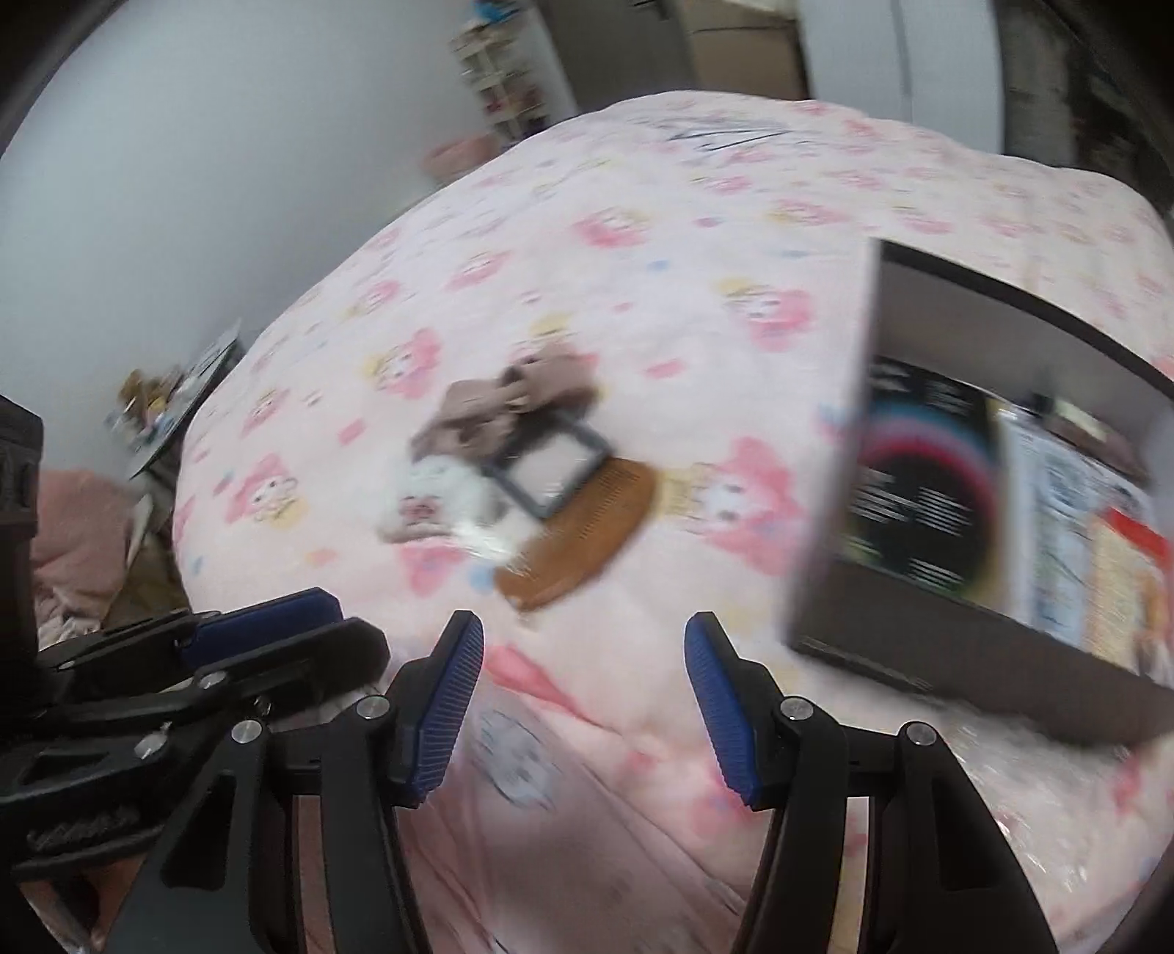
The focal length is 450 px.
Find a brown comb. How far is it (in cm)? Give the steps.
Pixel: (609, 508)
Edge pixels: (513, 605), (651, 467)
Apparent size = √((651 - 513)² + (605 - 467)²) = 195 px
True size ≈ 12.0 cm
Distance from the camera = focal length · true size / apparent size = 450 · 12.0 / 195 = 27.7 cm
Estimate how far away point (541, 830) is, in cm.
18.4
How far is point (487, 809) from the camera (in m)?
0.20
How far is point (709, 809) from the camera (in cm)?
17.3
